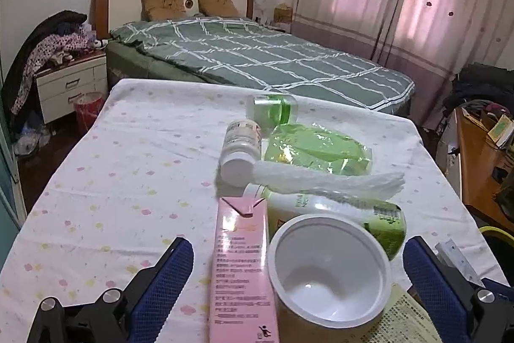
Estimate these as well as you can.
[INFO] the white bottle located at (242, 148) width, estimated: 45 mm
[INFO] true distance the white bottle located at (242, 148) to the pink strawberry milk carton located at (242, 319): 189 mm
[INFO] farther one between the pink strawberry milk carton and the white bottle located at (242, 148): the white bottle
